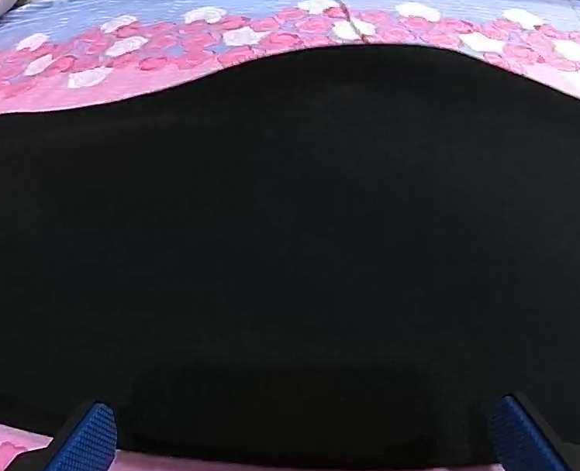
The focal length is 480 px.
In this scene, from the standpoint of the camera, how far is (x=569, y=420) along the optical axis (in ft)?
0.441

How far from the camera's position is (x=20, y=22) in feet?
1.535

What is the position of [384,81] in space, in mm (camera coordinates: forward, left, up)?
(237, -49, 81)

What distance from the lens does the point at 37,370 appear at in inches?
6.27

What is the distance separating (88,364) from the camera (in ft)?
0.524

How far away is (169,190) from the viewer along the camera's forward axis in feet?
0.673

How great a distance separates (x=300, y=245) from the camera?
0.185 meters

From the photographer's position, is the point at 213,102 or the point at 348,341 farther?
the point at 213,102

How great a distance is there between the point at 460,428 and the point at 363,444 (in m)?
0.033

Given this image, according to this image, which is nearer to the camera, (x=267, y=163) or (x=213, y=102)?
(x=267, y=163)

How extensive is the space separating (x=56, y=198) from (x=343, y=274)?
137 millimetres

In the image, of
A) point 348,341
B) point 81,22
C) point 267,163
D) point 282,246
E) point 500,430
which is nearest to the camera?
point 500,430

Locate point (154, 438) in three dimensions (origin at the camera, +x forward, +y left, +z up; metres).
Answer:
(0.146, 0.046, -0.068)

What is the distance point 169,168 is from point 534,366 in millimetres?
173

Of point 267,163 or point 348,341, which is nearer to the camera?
point 348,341

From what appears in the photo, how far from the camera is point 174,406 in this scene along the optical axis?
15.1 centimetres

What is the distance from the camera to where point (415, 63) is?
23.7cm

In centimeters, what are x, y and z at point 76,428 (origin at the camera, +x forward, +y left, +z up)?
(9.4, 4.8, -4.3)

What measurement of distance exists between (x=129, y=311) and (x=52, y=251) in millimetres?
51

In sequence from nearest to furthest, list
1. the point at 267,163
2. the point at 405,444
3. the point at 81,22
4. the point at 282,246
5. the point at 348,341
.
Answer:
the point at 405,444 → the point at 348,341 → the point at 282,246 → the point at 267,163 → the point at 81,22

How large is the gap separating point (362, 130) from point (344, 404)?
0.128m

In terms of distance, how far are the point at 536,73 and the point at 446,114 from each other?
0.142 metres

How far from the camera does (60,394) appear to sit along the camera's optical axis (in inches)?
6.07
